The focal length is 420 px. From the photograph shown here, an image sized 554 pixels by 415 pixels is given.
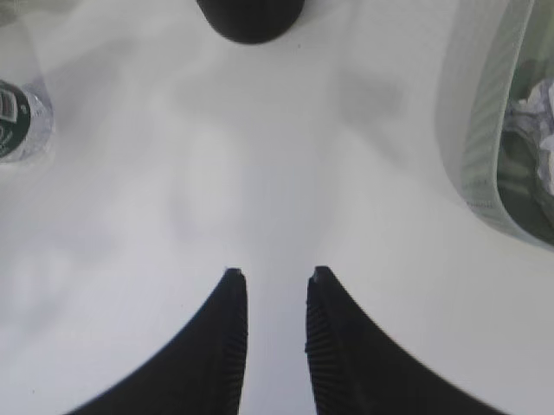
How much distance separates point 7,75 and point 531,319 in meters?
0.427

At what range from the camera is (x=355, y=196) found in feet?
0.996

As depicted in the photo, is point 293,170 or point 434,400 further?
point 293,170

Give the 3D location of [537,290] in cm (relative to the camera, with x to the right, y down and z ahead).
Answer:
(17.3, 6.6, 28.7)

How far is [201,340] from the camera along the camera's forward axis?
0.081m

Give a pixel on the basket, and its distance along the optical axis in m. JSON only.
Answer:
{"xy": [485, 147], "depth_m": 0.225}

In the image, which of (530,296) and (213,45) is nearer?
(530,296)

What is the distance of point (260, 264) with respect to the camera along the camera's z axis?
0.308 m

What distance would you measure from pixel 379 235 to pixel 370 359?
233 millimetres

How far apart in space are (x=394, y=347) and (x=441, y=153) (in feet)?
0.806

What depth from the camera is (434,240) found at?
296mm

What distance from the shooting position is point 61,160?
330mm

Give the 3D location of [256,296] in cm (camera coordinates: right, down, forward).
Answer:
(-1.6, 7.6, 30.7)

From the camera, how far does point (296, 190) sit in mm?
309

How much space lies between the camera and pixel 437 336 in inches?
11.50

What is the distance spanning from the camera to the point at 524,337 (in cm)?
28.6

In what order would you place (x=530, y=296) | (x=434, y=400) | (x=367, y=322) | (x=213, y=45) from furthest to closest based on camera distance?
(x=213, y=45), (x=530, y=296), (x=367, y=322), (x=434, y=400)

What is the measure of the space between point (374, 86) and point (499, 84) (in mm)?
99
